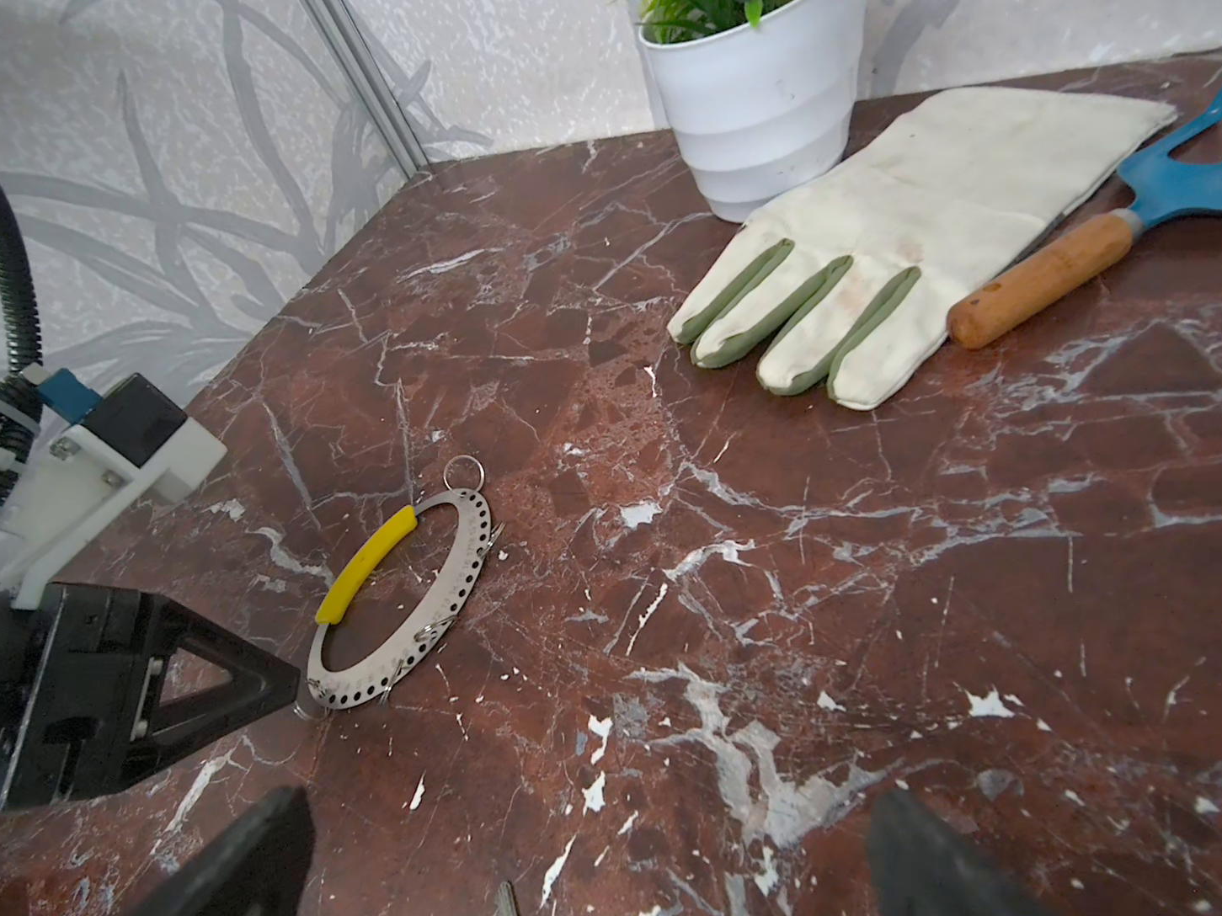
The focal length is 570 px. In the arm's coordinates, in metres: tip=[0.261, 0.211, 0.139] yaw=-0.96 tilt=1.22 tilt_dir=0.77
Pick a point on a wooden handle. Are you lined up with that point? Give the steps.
Wooden handle: at (1092, 247)
Spot straight below the gripper: (727, 915)
Error right in the image ~ 0.206 m
Error up in the image ~ 0.218 m
Image right, in the arm's axes = (cos(yaw), sin(yaw)) = (cos(-0.96), sin(-0.96)) = (0.574, -0.819)
Image up, in the arm's axes = (-sin(yaw), cos(yaw)) = (0.819, 0.574)
Move = error right * image right + error up * image up = 0.206 * (0.574, -0.819) + 0.218 * (0.819, 0.574) = (0.297, -0.044) m
New position = tip + move = (0.261, 0.211) + (0.297, -0.044) = (0.558, 0.167) m
Distance to move = sqrt(0.297**2 + (-0.044)**2) = 0.300 m
Lined up (within 0.02 m)? 0.300 >= 0.02, so no
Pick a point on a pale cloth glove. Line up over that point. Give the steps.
Pale cloth glove: at (856, 258)
Spot straight below the gripper: (727, 915)
Error right in the image ~ 0.122 m
Error up in the image ~ 0.266 m
Image right, in the arm's axes = (cos(yaw), sin(yaw)) = (cos(-0.96), sin(-0.96)) = (0.574, -0.819)
Image up, in the arm's axes = (-sin(yaw), cos(yaw)) = (0.819, 0.574)
Move = error right * image right + error up * image up = 0.122 * (0.574, -0.819) + 0.266 * (0.819, 0.574) = (0.288, 0.053) m
New position = tip + move = (0.261, 0.211) + (0.288, 0.053) = (0.549, 0.264) m
Distance to move = sqrt(0.288**2 + 0.053**2) = 0.293 m
Lined up before the move (within 0.02 m)? 0.293 >= 0.02, so no
